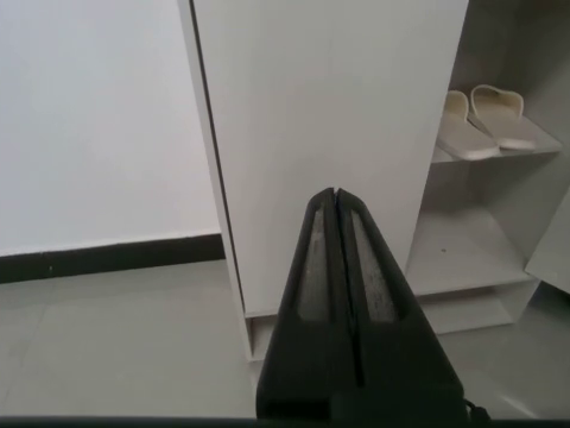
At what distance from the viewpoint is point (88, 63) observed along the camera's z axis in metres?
0.62

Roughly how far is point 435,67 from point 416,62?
0.02m

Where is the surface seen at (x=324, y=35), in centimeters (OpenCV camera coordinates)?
(3.7, -16.9, 36.4)

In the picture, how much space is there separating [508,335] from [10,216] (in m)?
1.01

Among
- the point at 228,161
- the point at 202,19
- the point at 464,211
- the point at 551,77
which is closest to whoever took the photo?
the point at 202,19

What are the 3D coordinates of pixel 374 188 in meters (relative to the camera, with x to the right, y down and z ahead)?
(0.114, -0.033, 0.488)

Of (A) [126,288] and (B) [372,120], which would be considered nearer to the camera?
(B) [372,120]

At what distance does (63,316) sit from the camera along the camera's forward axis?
79.0cm

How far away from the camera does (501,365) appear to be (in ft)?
2.31

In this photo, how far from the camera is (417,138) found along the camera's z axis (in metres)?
0.45

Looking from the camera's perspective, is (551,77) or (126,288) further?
(126,288)

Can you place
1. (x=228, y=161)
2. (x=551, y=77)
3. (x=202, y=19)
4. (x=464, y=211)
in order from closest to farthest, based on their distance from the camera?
1. (x=202, y=19)
2. (x=228, y=161)
3. (x=551, y=77)
4. (x=464, y=211)

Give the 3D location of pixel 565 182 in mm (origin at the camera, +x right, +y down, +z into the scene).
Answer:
(429, -48, 566)

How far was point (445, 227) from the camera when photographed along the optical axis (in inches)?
29.82

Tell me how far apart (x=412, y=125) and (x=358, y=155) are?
70mm

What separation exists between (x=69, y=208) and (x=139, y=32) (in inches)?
14.62

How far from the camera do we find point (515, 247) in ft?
2.33

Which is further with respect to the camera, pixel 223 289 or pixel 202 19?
pixel 223 289

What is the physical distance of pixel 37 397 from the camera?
0.68m

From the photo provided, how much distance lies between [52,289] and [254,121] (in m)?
0.68

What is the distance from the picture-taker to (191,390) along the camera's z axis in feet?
2.24

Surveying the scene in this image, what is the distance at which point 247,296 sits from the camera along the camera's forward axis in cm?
58.0

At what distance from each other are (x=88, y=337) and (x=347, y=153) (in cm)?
62.9
